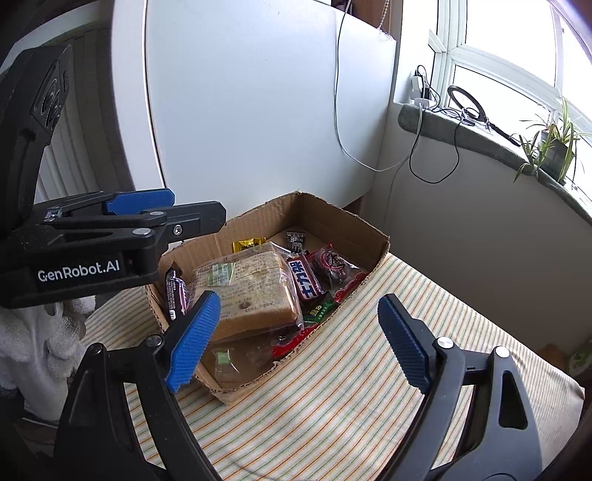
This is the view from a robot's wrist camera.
Which object, the wrapped bread loaf at (248,292) or the white panel at (241,111), has more distance to the camera? Answer in JSON.
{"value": "white panel"}
Who's farther from the camera here, the dark bar at (172,296) or the open cardboard box at (344,222)? Answer in JSON.
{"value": "open cardboard box"}
Say whether the red snack bag at (337,270) is located less than 10 cm from the camera that shot this. Answer in JSON.
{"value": false}
If I drew a straight line from the red snack bag at (337,270) to the wrapped bread loaf at (248,292), how long would it be, in centimeters? Answer in JSON.
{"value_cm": 10.8}
Which sits closer to the camera, the red-blue candy bar at (305,279) or the striped cloth at (352,389), in this frame? Answer in JSON.
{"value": "striped cloth"}
Give me the direct distance from the small black packet at (295,238) to the striped cloth at (352,389). Answer in centimeters. Answer in JSON.
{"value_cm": 21.5}
Give me the depth of the small black packet at (295,238). Answer in centimeters. Answer in JSON.
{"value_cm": 33.0}
Between the white panel at (241,111) and the surface at (319,270), what's the distance, in centimeters? Answer in JSON.
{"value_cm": 23.9}
